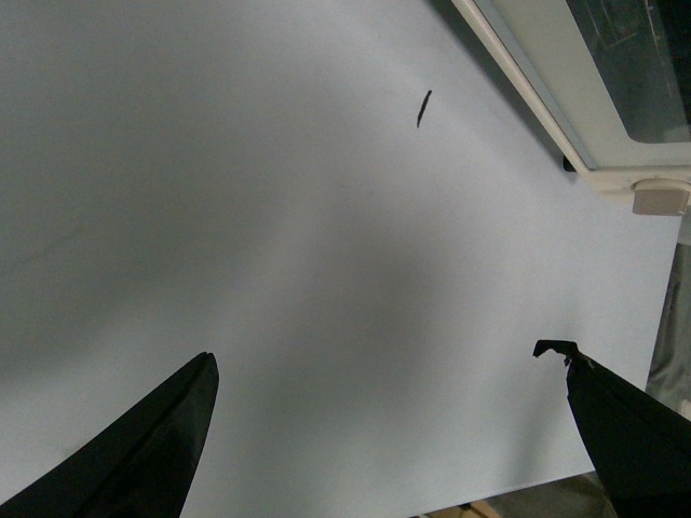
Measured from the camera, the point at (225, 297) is six inches away.
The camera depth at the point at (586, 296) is seventeen inches.
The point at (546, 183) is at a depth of thirteen inches.
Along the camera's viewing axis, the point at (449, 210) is ten inches out.
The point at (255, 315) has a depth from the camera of seven inches.
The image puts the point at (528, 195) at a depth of thirteen inches.
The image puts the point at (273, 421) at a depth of seven inches.
